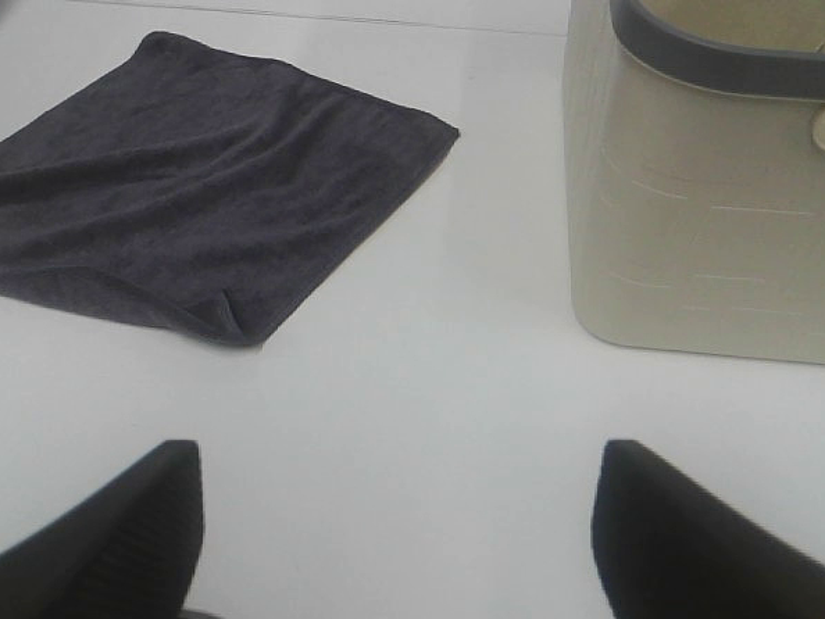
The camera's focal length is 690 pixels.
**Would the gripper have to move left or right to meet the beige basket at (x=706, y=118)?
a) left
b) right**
b

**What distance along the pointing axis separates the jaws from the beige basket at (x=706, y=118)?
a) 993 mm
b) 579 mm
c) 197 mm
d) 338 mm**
c

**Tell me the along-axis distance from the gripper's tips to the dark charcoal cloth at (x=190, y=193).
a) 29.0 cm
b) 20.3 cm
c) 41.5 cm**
c

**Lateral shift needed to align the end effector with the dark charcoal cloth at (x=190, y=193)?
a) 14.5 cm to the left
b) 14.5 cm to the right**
a

